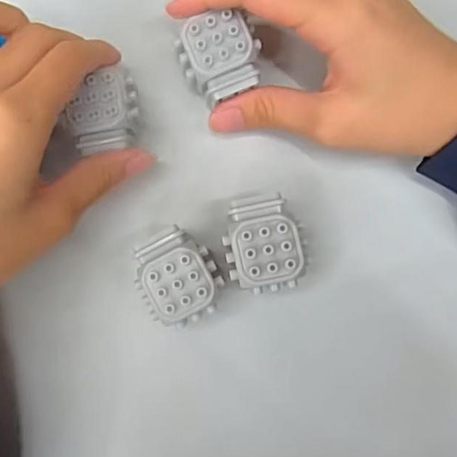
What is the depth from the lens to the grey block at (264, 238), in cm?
25.6
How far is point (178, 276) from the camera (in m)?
0.242
